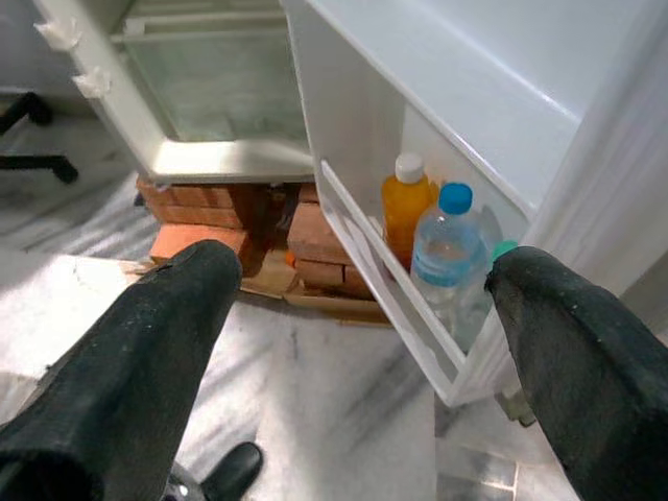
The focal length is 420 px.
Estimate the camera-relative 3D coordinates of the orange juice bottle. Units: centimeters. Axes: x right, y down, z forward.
(7.9, -5.5, 43.8)
